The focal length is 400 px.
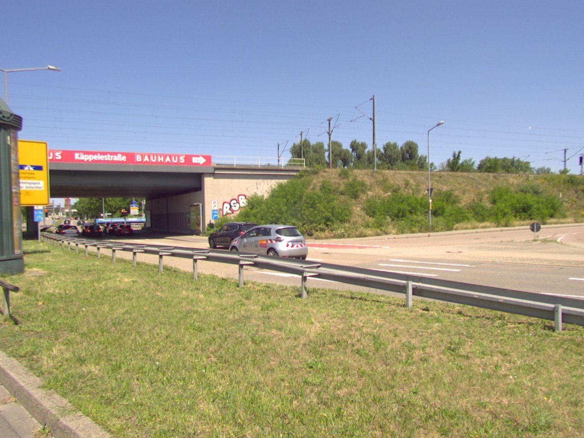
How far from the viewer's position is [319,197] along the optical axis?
36.3m

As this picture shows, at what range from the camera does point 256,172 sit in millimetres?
41154

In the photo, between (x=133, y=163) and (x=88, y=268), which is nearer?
(x=88, y=268)

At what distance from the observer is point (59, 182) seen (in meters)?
36.3

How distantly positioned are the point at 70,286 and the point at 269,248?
793 cm

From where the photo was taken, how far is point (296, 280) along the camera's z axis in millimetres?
10872

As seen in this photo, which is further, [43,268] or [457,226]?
[457,226]

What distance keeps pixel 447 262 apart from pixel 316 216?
62.4ft

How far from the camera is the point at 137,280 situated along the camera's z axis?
33.4ft

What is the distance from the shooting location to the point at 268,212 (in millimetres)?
35045

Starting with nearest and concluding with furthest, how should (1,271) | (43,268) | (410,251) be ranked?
(1,271) → (43,268) → (410,251)

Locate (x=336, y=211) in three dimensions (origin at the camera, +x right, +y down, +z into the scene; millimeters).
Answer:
(3674, -631, 33550)

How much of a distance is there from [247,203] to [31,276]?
28.1 meters

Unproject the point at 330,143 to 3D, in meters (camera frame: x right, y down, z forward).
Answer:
(5.23, -10.15, 55.73)

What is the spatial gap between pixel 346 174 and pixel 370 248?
60.5 feet

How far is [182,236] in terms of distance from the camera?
43.5 m

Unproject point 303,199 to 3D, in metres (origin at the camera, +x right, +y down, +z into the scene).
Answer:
(1.02, -1.80, 37.73)

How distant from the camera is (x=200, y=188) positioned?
41009mm

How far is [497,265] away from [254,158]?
29.6 metres

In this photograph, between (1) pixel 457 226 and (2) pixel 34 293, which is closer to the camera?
(2) pixel 34 293

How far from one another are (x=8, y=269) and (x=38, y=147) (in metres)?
10.6

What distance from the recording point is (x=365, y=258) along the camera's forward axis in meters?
18.1

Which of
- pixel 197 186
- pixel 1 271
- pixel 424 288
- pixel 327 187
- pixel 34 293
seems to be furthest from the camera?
pixel 197 186
